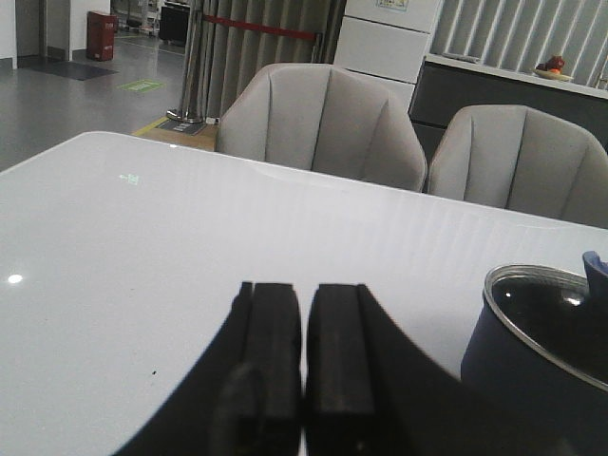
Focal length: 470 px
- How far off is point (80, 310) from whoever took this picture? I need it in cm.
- 40.0 cm.
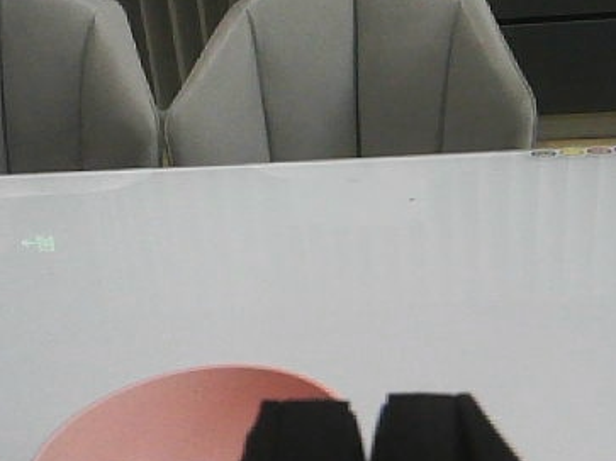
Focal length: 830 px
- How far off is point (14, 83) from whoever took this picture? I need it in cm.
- 118.8 cm.
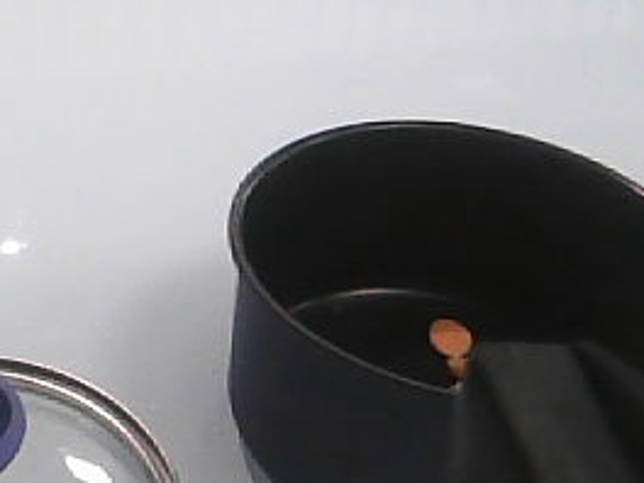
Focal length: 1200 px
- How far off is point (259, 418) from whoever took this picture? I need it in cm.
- 44.3 cm.
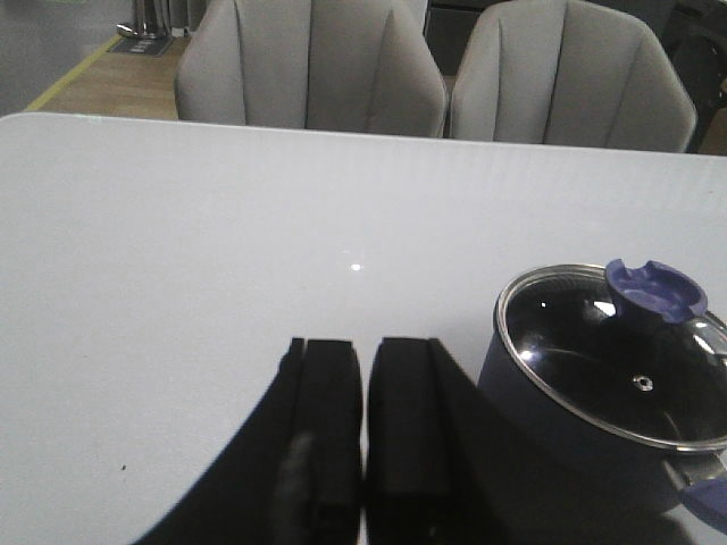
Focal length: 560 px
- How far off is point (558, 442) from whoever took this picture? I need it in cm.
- 34.2 cm.
